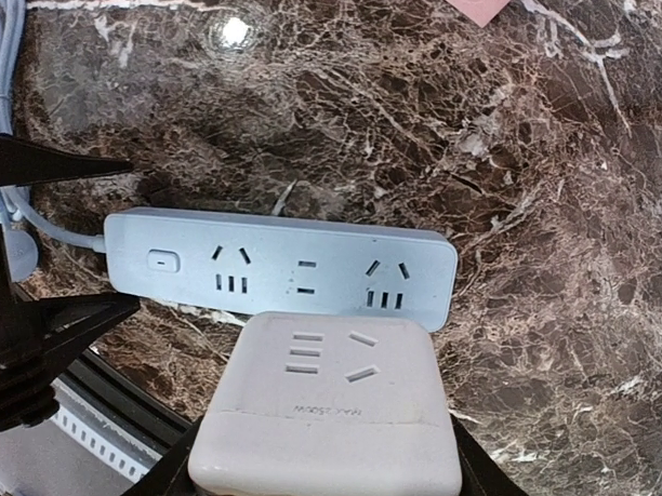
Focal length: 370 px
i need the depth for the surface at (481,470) 6.9 centimetres
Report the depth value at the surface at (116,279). 17.3 centimetres
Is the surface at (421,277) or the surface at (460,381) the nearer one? the surface at (421,277)
